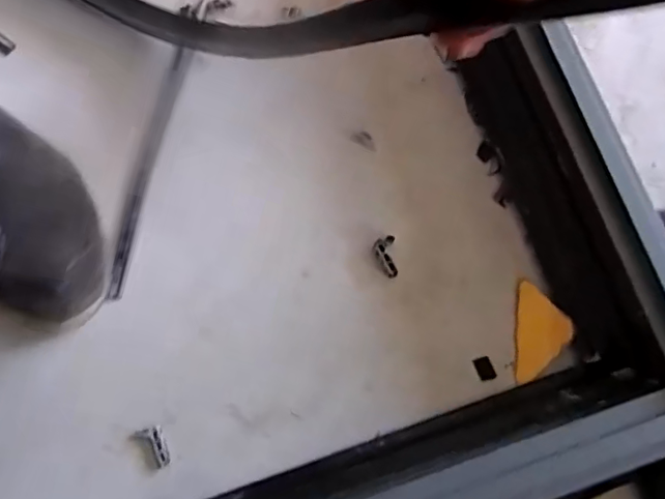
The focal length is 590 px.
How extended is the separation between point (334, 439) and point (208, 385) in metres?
0.098

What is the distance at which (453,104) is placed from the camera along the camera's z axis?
0.477 m

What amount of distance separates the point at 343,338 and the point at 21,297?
0.730ft

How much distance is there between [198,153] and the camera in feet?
1.480

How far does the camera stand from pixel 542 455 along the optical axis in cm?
35.3

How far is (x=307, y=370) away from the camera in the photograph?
42.8 cm

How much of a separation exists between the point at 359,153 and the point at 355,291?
108 millimetres

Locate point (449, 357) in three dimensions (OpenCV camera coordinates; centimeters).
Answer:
(8.5, 7.9, 43.3)

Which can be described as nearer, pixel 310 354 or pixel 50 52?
pixel 310 354

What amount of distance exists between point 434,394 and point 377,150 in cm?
19.0

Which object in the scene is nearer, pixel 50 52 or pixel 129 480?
pixel 129 480

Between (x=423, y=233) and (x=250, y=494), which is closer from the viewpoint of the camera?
(x=250, y=494)

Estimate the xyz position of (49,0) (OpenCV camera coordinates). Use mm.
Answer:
(-235, -207, 492)

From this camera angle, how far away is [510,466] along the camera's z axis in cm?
35.0

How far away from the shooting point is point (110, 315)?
1.427 ft

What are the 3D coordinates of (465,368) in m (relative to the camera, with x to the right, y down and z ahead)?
(0.097, 0.086, 0.432)

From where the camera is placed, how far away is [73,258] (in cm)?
40.7

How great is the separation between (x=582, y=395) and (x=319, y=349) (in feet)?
0.608

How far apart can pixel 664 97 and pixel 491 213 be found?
18.2 cm

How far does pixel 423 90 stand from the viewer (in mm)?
480

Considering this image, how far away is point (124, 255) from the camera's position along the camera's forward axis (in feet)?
1.457
